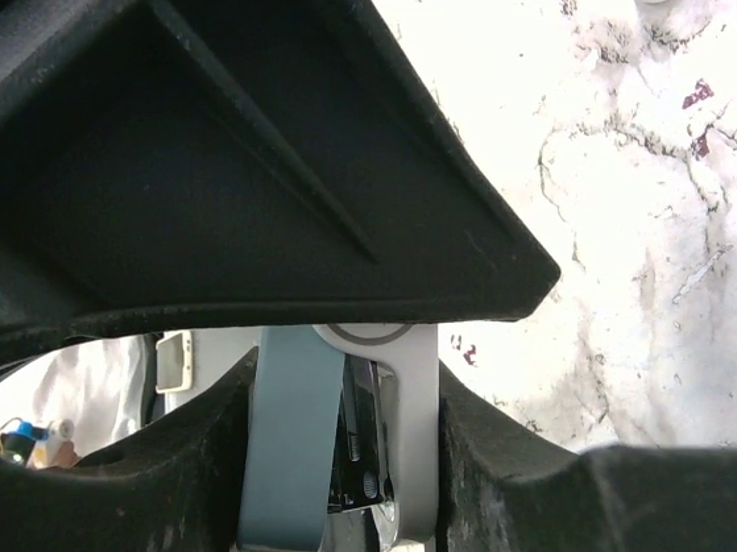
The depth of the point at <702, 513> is 3cm.
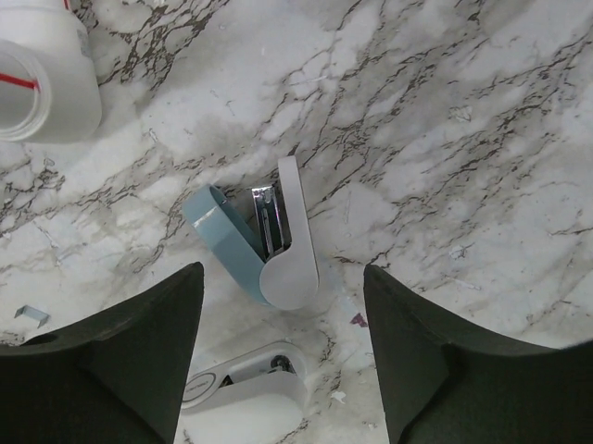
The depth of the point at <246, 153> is 17cm.
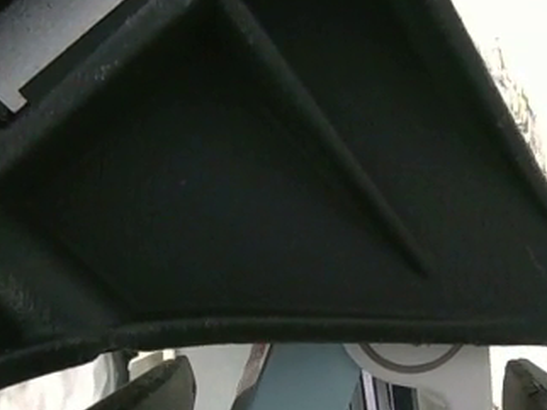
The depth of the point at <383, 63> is 9cm.
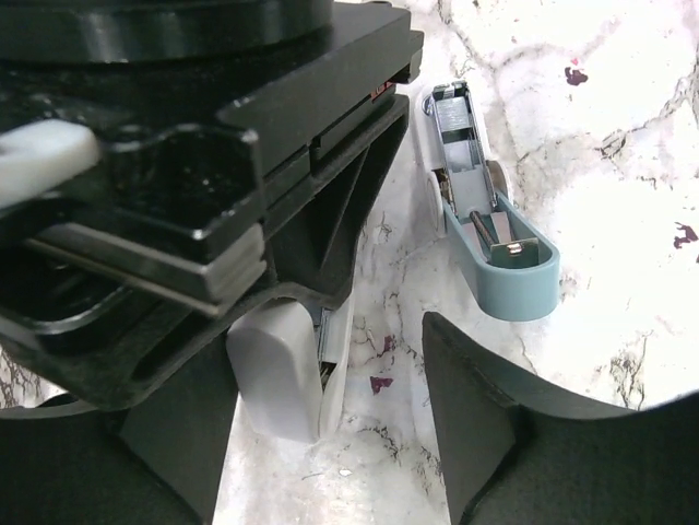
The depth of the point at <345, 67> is 7cm.
